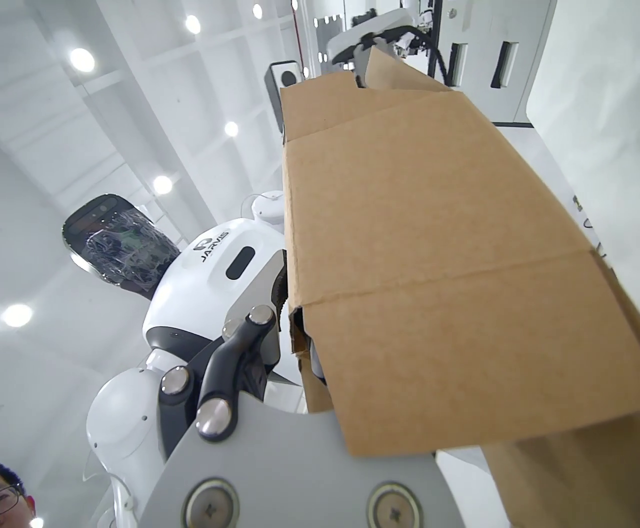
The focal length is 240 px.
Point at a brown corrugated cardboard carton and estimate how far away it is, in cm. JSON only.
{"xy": [461, 312], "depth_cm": 6.1}
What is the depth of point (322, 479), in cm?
4.9
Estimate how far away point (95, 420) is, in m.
0.30
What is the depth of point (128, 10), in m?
3.15
